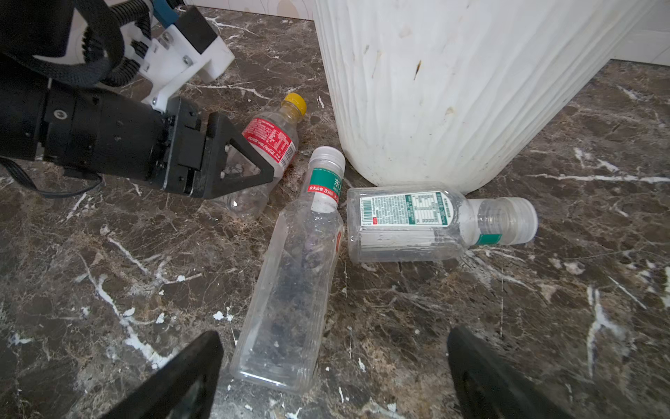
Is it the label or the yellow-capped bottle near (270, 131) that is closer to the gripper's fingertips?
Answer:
the label
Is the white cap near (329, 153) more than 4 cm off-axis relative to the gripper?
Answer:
no
